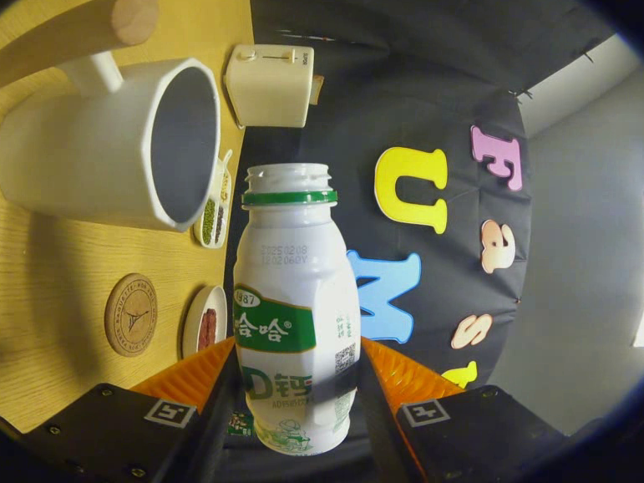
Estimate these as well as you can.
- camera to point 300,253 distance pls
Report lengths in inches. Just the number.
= 3.7
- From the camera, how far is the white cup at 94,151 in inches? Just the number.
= 2.6
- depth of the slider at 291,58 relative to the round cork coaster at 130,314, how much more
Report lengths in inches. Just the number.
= 8.7
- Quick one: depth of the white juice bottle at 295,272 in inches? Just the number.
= 3.6
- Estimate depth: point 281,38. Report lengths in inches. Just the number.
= 35.9
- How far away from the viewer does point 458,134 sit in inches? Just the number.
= 42.7
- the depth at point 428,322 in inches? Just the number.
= 38.9
